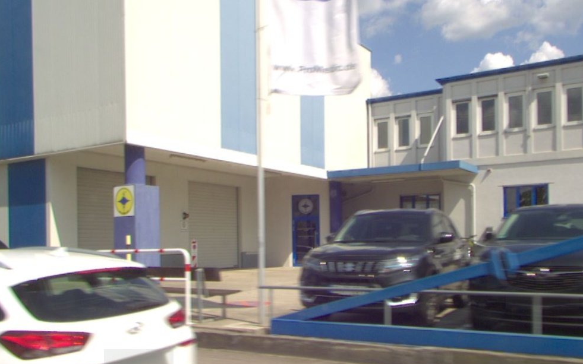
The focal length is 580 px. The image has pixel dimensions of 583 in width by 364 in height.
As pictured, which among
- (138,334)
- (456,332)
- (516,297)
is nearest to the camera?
(138,334)

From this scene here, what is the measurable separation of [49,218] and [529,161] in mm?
17820

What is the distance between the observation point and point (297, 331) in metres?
6.90

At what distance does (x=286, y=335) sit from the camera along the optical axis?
22.8 ft

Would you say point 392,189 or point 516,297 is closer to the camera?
point 516,297

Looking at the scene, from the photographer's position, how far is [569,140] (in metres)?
22.7

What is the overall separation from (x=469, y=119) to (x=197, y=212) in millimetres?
11885

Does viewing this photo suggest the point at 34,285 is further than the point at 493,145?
No

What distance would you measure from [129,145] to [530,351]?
12.5m

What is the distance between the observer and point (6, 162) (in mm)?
18773

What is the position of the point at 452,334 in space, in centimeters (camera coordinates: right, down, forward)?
(202, 184, 718)

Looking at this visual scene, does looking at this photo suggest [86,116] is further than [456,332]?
Yes

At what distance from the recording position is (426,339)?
20.0 ft

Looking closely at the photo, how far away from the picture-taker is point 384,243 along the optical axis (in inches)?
318

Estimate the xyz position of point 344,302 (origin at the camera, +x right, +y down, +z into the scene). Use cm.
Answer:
(61, 133, 660)

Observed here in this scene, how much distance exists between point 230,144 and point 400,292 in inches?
546

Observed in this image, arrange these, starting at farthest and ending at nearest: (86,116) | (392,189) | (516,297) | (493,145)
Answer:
(392,189), (493,145), (86,116), (516,297)

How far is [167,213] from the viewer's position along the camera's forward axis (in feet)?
72.6

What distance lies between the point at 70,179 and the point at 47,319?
1613 cm

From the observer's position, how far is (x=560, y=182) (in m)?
22.7

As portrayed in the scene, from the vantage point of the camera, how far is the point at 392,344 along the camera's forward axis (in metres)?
6.26

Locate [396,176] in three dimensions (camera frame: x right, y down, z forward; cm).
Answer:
(451, -22, 2523)

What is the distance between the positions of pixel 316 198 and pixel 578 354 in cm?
2161
